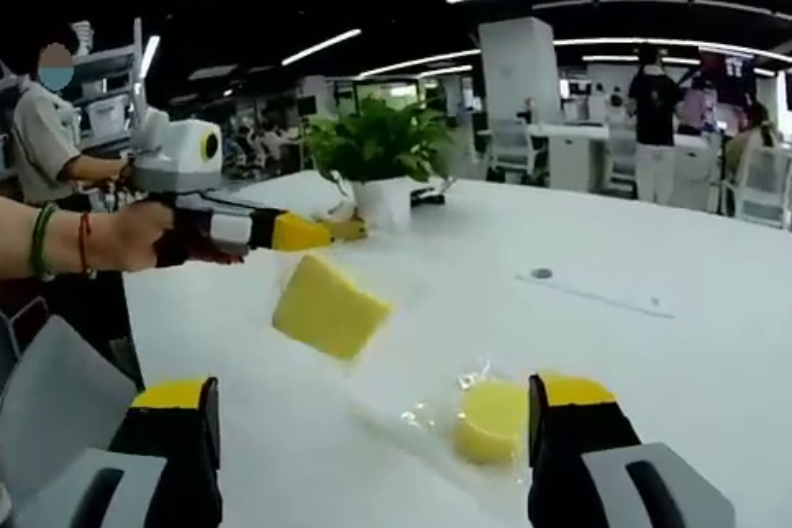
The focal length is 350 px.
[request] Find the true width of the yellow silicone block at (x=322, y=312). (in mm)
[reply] 80 mm
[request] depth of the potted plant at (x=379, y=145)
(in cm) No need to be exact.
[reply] 78 cm
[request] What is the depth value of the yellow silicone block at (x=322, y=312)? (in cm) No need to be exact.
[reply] 27 cm
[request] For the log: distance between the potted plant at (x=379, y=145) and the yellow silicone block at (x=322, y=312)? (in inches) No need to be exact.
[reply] 22 in
